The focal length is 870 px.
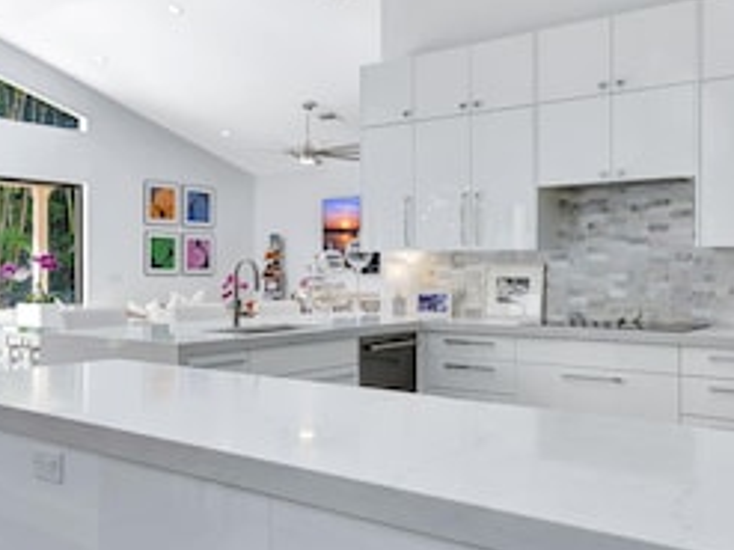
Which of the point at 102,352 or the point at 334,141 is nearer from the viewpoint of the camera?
the point at 102,352

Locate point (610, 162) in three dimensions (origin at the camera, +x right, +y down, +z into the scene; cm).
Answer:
(119, -56, 440)

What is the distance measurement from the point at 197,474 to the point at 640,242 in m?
3.68

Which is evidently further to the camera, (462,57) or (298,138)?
(298,138)

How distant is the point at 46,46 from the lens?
9.78 metres

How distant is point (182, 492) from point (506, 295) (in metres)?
3.72

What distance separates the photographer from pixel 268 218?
12802 millimetres

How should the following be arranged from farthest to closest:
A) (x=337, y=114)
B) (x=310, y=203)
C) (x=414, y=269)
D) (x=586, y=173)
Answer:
(x=310, y=203) → (x=337, y=114) → (x=414, y=269) → (x=586, y=173)

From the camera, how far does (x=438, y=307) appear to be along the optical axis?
16.7 feet

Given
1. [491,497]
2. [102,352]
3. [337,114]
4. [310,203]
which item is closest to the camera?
[491,497]

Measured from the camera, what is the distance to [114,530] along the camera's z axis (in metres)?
1.62

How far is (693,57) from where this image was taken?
4171 millimetres

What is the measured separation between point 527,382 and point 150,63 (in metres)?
6.82

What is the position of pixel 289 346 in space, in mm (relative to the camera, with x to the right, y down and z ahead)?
(-360, 325, 3895)

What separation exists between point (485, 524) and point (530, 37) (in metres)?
4.00

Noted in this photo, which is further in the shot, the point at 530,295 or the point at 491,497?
the point at 530,295

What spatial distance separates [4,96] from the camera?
10.0 m

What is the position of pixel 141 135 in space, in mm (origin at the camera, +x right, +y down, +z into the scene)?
(-3059, -1867, 11483)

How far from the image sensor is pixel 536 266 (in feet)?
16.3

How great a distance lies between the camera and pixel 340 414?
1687 millimetres

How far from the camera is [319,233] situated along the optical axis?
12138 mm

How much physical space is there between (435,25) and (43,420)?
167 inches

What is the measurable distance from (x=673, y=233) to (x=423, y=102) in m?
1.56
